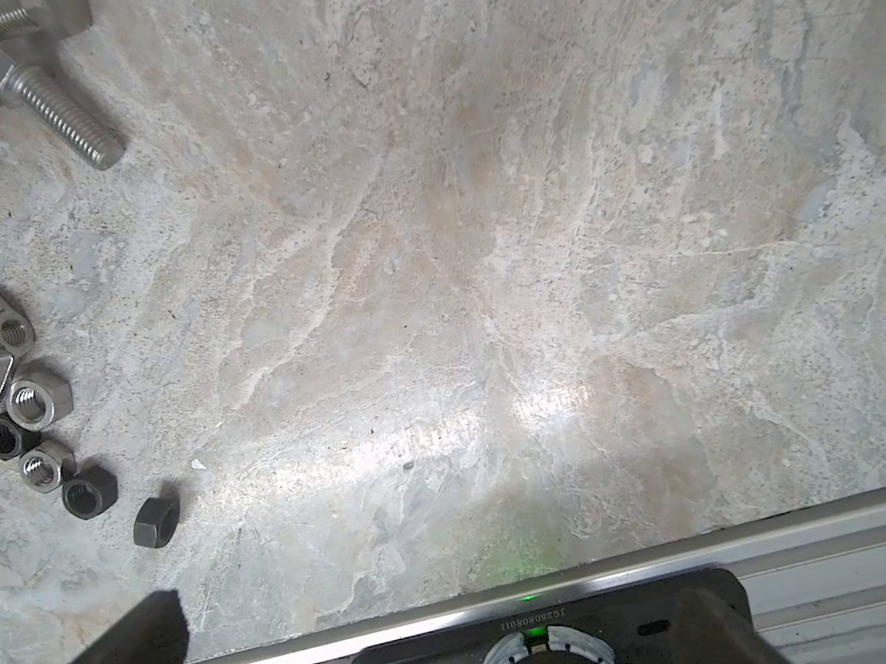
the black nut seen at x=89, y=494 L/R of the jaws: Left.
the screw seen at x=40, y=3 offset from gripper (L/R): Left by 5.6 in.
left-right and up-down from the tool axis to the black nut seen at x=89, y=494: Left by 6.5 in; down by 3.6 in.
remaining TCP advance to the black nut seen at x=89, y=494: 5.2 in.
